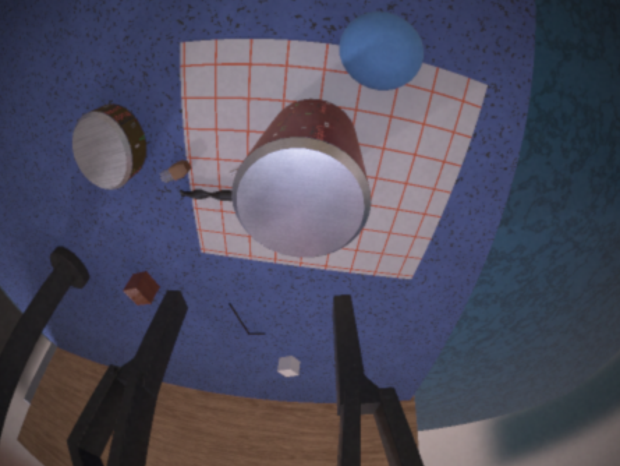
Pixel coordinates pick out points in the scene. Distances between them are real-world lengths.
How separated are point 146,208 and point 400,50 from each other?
0.298m

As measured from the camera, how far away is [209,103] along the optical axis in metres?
0.210

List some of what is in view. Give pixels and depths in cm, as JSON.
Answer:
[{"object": "can", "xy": [304, 182], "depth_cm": 13.1}, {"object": "block", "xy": [141, 288], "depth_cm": 33.7}, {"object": "ball", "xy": [381, 50], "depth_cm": 13.2}, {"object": "plug", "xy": [176, 170], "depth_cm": 23.6}, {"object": "hex key", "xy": [243, 322], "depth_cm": 40.7}]

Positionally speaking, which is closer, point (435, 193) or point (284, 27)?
point (284, 27)

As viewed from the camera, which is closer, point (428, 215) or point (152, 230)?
point (428, 215)

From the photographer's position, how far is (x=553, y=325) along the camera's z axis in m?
1.442

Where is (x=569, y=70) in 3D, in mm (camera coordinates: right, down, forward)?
(909, -582, 542)

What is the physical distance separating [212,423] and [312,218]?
29.33 inches

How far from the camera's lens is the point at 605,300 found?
4.135ft

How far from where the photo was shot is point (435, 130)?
0.210 m

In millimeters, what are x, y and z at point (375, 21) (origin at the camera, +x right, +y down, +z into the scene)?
(38, -125, 127)

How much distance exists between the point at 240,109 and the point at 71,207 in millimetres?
299

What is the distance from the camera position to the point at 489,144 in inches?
8.28

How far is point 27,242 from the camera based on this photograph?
354mm

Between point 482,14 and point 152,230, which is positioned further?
point 152,230

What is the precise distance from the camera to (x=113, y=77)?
190 mm

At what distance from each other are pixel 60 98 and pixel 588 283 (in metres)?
2.402

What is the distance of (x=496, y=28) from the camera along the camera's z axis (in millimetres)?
145
